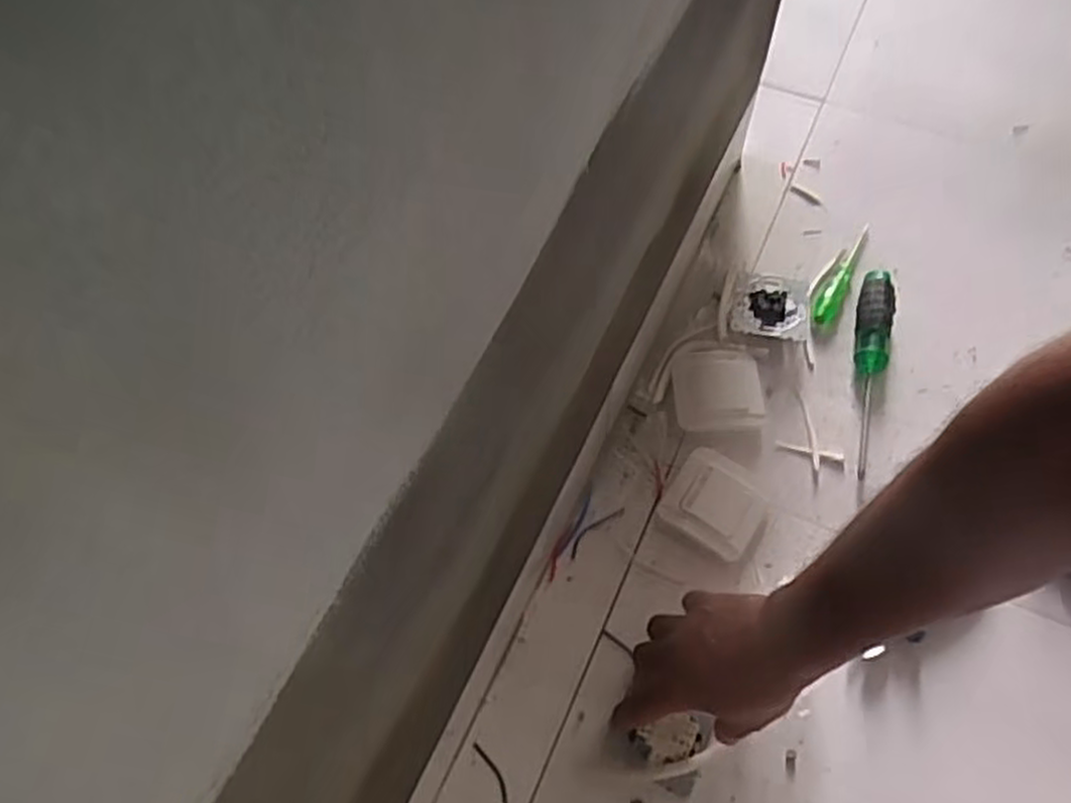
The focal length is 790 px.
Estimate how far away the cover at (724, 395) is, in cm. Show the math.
Edge pixels: (672, 391), (763, 391)
Physical span across the view ≈ 8.5 cm
Span in the image = 763 − 672 = 91 px
Distance from the camera = focal length × physical span ÷ span in the image = 790 × 8.5 ÷ 91 = 73.8 cm
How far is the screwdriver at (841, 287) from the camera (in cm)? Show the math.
Edge pixels: (866, 226), (817, 334)
Physical span across the view ≈ 12.1 cm
Span in the image = √((866 − 817)² + (334 − 226)²) = 119 px
Distance from the camera = focal length × physical span ÷ span in the image = 790 × 12.1 ÷ 119 = 80.3 cm
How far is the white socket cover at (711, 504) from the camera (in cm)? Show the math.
Edge pixels: (673, 477), (757, 530)
Physical span across the view ≈ 8.7 cm
Span in the image = √((757 − 673)² + (530 − 477)²) = 99 px
Distance from the camera = focal length × physical span ÷ span in the image = 790 × 8.7 ÷ 99 = 69.4 cm
